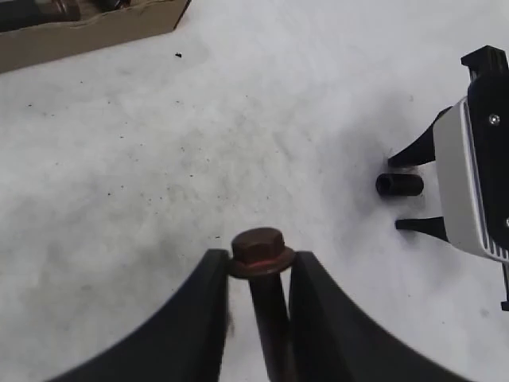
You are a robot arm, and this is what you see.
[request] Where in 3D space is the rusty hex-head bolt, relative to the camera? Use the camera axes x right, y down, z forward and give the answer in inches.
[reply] [0.1, 0.9, 4.3]
